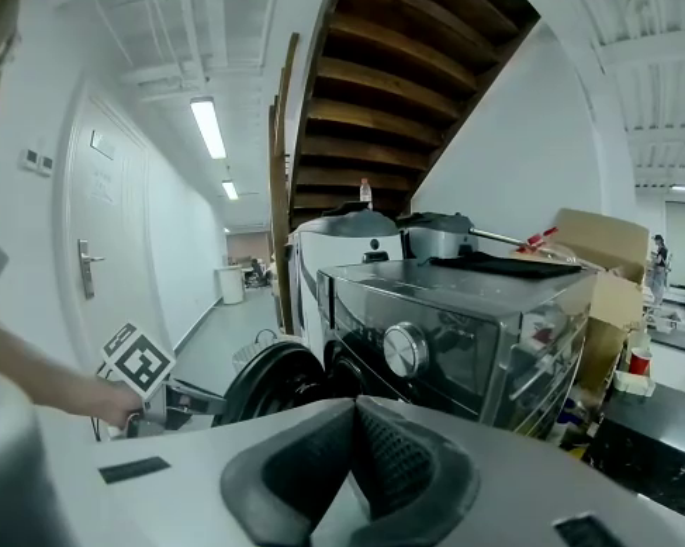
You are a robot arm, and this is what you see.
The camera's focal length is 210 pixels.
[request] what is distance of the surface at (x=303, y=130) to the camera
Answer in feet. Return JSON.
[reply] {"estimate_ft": 4.1}
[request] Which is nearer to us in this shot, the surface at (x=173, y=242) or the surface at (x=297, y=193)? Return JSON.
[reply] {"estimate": "surface at (x=297, y=193)"}
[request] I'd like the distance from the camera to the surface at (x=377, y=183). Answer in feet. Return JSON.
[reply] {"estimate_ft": 6.2}
